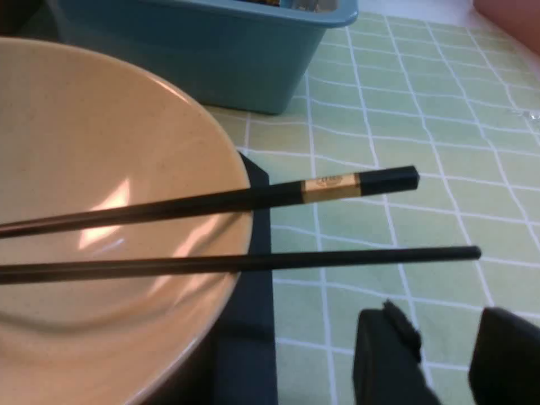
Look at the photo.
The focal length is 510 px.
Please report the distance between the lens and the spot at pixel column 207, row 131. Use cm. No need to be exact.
Roughly 24 cm.
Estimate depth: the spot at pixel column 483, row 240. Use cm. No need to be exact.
Around 33 cm.
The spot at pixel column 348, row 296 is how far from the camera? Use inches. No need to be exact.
Approximately 11 in.
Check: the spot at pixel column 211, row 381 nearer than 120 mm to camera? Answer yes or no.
no
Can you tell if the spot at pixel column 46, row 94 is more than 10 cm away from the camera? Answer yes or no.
yes
